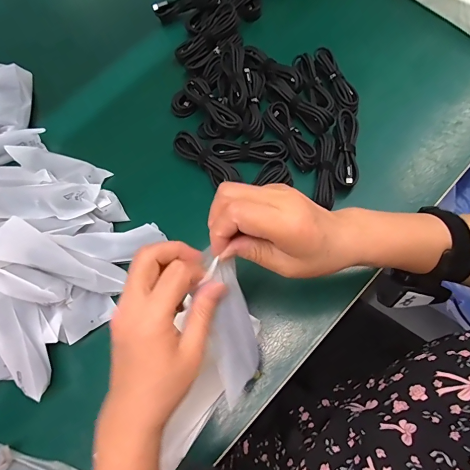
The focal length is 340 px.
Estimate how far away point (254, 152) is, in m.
0.45
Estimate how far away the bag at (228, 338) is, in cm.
29.0
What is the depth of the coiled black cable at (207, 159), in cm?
45.6
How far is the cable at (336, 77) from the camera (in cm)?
47.9
